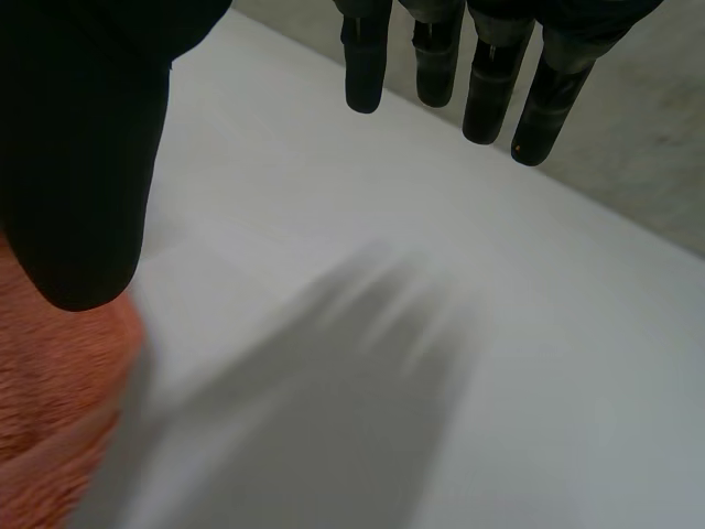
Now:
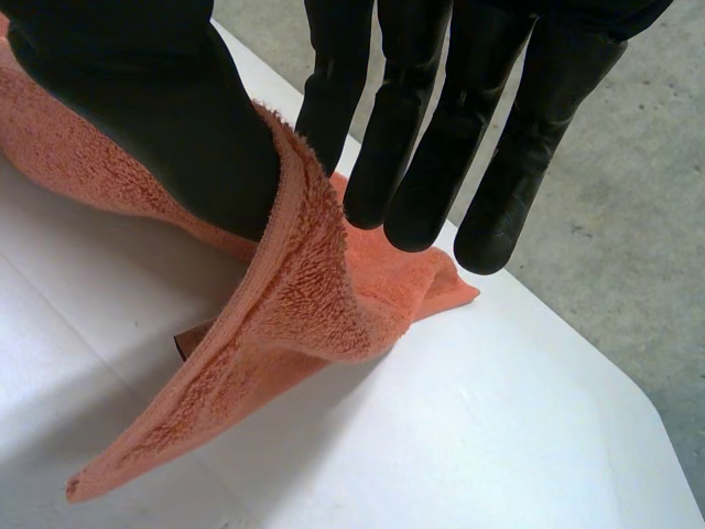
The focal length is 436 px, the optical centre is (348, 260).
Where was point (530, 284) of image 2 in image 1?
[620, 209]
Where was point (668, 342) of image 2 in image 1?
out of view
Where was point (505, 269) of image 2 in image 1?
[589, 199]
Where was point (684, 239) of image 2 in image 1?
out of view
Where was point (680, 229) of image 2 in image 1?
out of view
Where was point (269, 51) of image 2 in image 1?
[321, 42]
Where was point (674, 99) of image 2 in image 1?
out of view
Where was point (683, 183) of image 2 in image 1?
out of view
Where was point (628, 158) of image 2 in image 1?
out of view
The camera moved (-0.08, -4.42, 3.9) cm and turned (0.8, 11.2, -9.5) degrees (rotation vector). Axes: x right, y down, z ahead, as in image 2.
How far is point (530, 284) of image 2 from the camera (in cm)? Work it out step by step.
In image 1: (620, 209)
Lens distortion: small
Without the rotation = (620, 209) rotated by (-0.8, -11.2, 9.5) degrees = (517, 254)
Disparity in y = 254 - 284 = -30 px
Pixels from centre = 254 - 260 = -6 px
Depth = (focal length * move down - pixels from centre * move ahead) / disparity = (436 * (-4.42) - (-6) * 3.9) / (-30) = (-1927.12 - (-23.4)) / (-30) = -1903.72 / (-30) = 63.5 cm
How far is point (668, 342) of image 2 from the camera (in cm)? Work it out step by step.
In image 1: out of view, so can't triangulate
Depth ≈ 58.3 cm
